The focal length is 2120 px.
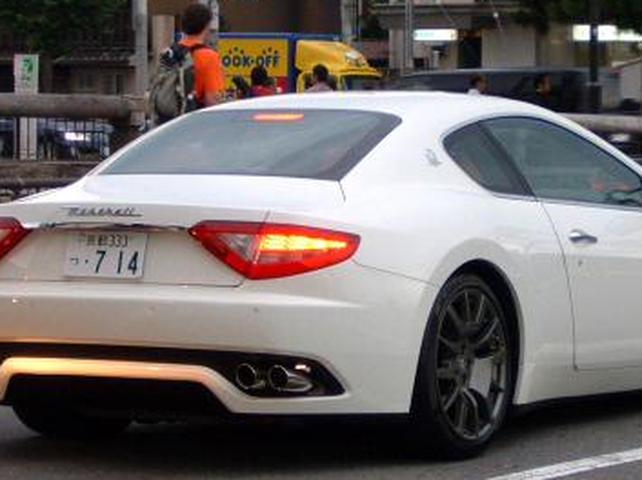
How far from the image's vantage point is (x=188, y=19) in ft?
47.0

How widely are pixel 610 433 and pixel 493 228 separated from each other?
51.3 inches

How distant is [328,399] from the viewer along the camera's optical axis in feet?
25.3

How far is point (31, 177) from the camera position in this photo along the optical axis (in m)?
17.6

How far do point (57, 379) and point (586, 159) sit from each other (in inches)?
106

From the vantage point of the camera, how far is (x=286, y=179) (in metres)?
8.11

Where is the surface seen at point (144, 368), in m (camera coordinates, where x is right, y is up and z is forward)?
(-0.64, -0.47, 7.80)

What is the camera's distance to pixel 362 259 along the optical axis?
7.74 m

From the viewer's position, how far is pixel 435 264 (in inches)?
314

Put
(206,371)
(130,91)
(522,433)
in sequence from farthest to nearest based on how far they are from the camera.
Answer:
(130,91), (522,433), (206,371)

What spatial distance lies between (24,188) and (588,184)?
15.1ft

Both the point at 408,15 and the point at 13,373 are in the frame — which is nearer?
the point at 13,373

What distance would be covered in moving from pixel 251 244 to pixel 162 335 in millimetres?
467

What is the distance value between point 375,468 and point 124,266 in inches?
49.1

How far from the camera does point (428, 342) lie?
26.0 feet

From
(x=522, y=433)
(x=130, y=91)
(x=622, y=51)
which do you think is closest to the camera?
(x=522, y=433)

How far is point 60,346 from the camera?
26.2 ft

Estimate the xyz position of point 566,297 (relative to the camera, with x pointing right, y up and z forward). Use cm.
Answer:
(102, -24, 879)

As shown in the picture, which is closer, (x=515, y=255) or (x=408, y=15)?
(x=515, y=255)

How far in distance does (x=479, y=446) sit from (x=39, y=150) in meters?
11.4

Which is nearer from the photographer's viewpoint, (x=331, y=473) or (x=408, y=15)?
(x=331, y=473)

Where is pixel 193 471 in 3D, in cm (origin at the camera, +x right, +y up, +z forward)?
(-49, -89, 815)

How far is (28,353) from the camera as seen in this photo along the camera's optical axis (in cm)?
811
